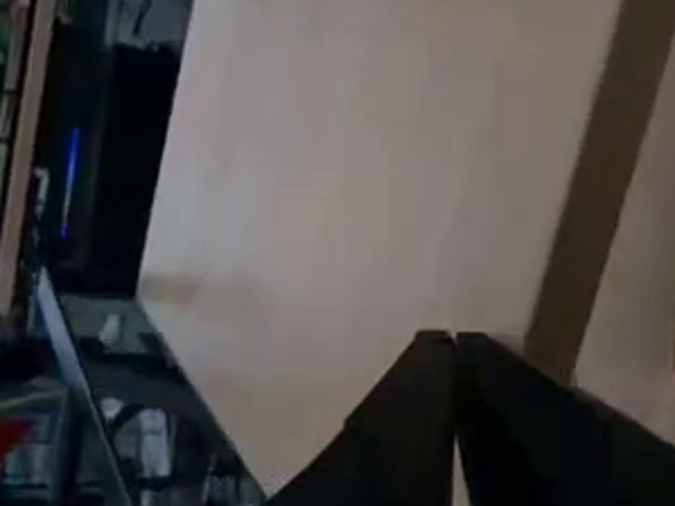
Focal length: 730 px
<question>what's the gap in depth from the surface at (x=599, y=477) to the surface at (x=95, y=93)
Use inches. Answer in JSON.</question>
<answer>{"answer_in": 71.2}</answer>
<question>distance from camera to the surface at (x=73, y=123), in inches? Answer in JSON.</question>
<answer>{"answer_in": 75.1}</answer>
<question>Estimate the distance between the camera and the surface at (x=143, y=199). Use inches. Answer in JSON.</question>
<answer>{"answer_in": 76.2}</answer>
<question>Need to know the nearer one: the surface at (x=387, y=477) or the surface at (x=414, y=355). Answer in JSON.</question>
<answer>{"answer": "surface at (x=387, y=477)"}</answer>
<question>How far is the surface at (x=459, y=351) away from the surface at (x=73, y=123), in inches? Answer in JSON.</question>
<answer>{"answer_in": 77.5}</answer>
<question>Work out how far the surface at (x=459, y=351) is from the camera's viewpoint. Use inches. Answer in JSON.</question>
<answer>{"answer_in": 3.8}</answer>
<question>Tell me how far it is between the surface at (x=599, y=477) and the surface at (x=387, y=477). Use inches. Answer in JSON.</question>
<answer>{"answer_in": 0.7}</answer>
